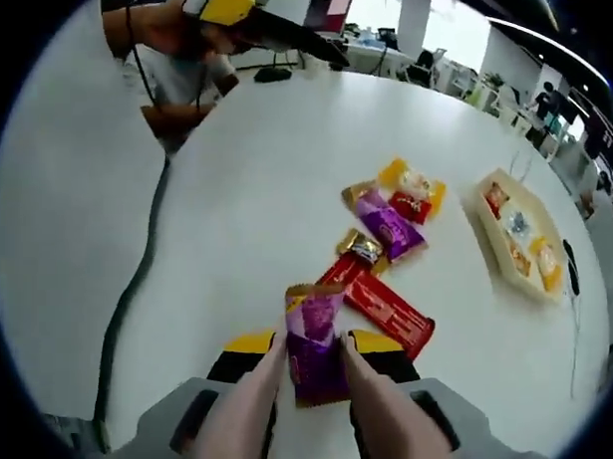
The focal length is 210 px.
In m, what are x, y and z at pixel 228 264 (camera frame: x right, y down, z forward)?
(-0.064, 0.028, 0.163)

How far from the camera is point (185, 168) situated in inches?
9.28

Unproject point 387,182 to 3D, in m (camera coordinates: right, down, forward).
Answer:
(0.086, -0.051, 0.210)

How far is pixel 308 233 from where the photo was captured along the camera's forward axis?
0.590 ft

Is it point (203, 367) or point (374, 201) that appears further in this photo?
point (374, 201)

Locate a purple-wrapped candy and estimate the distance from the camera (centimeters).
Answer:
(314, 350), 10.7 centimeters

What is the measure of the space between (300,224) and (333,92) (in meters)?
0.364

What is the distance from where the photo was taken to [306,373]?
0.102 m

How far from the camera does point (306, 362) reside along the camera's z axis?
10.5 cm

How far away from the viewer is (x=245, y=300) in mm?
146

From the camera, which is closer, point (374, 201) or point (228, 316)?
point (228, 316)

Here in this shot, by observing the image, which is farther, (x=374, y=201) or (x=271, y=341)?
(x=374, y=201)

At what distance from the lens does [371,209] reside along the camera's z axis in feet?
0.580

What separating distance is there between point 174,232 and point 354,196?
0.587ft

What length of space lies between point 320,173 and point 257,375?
201mm

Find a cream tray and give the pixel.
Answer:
(489,226)

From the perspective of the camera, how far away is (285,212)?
0.193 metres

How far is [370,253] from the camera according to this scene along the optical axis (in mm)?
161

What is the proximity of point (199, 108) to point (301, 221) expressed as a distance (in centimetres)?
42.9

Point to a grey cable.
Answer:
(141,275)

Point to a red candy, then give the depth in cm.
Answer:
[388, 312], 12.9 cm
